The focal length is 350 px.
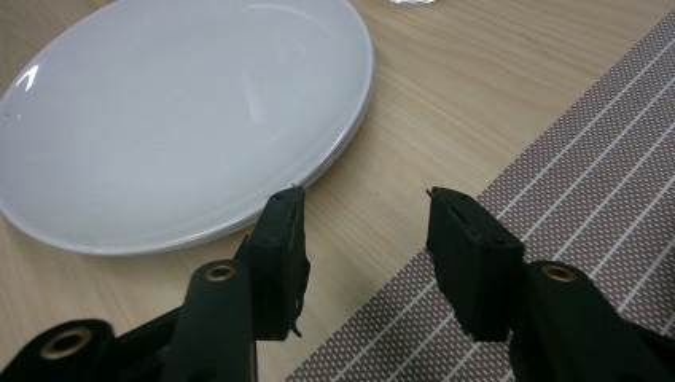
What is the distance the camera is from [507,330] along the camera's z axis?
0.239 feet

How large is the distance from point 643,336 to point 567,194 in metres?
0.103

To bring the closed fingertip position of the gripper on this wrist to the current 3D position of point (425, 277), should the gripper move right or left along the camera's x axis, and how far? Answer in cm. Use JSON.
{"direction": "right", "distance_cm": 2.7}

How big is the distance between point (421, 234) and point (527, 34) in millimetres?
145

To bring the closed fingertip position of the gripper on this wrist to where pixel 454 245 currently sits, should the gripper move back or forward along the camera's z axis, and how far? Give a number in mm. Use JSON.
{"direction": "back", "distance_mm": 32}

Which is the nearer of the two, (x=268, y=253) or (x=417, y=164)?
(x=268, y=253)

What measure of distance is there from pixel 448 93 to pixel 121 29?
211 mm

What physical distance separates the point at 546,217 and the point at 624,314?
0.042 metres

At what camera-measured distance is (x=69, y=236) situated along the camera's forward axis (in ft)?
0.459

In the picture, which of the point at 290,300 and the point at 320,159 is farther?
the point at 320,159

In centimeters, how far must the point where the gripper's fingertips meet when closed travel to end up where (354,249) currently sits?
3.9

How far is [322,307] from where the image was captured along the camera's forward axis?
5.36 inches

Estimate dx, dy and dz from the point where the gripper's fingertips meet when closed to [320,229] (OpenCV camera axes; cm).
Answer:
(-1.6, 1.1, 4.1)

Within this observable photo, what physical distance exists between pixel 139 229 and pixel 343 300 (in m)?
0.092

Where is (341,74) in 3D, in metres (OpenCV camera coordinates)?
(0.002, -0.061, 0.181)

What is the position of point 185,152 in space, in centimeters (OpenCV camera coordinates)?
(-7.9, -2.0, 18.1)

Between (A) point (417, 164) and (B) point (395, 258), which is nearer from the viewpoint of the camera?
(B) point (395, 258)

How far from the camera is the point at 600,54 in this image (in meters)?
0.187

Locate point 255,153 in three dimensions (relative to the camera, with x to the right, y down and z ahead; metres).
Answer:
(-0.041, -0.019, 0.174)

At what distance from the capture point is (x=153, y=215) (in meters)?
0.158

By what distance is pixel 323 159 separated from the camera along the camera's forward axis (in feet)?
0.468

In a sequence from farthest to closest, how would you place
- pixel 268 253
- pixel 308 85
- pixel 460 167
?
pixel 308 85
pixel 460 167
pixel 268 253

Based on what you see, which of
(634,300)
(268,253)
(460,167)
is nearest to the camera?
(268,253)

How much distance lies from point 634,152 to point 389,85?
11.9 centimetres

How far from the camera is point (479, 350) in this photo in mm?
122

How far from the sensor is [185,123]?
0.191 m

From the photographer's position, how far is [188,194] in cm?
16.5
